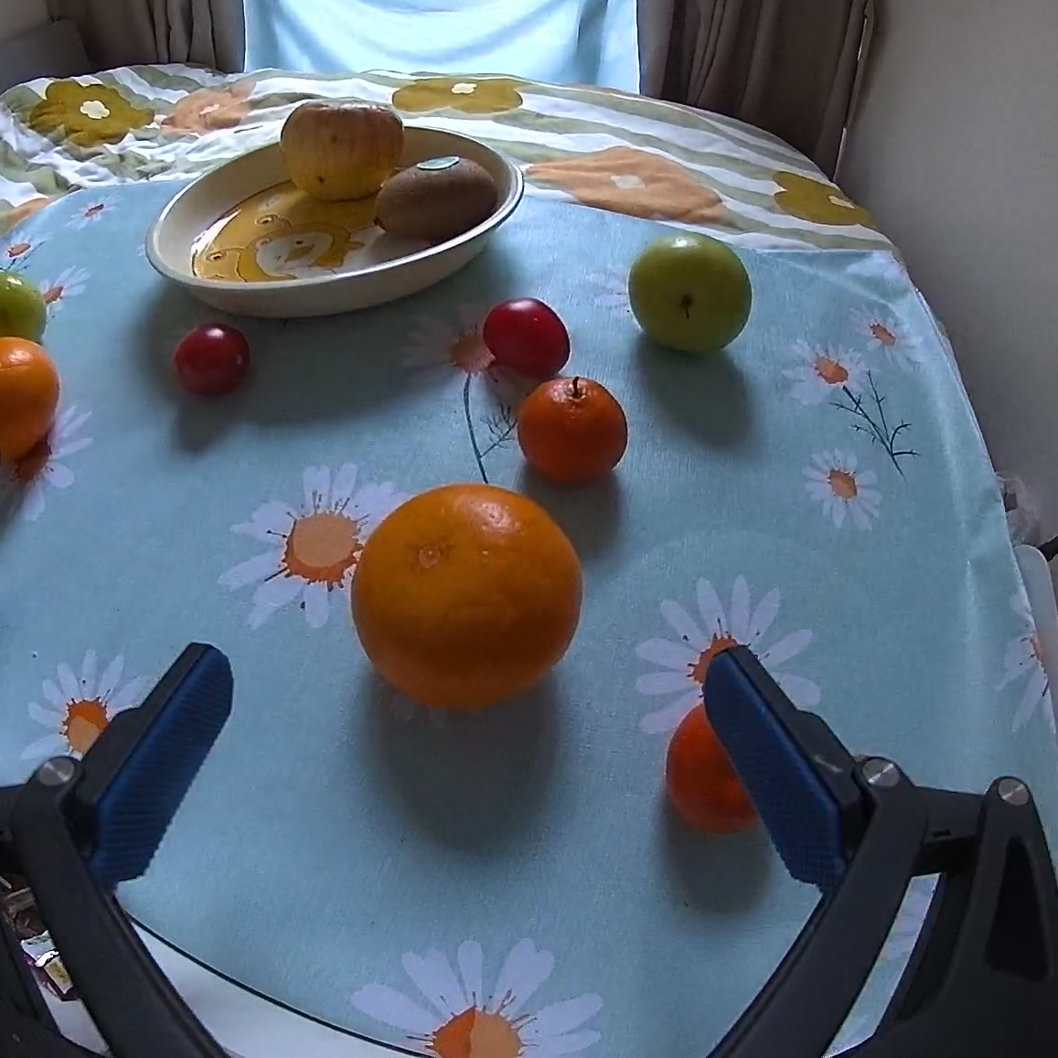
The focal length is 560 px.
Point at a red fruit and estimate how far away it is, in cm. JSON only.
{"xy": [526, 337], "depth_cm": 20.7}
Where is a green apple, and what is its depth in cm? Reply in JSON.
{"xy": [689, 283], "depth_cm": 20.2}
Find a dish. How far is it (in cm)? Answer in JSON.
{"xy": [277, 255], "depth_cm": 26.7}
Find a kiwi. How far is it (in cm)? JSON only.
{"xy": [429, 201], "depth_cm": 24.6}
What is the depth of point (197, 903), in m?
0.112
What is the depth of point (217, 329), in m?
0.205
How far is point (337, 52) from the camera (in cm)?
120.7
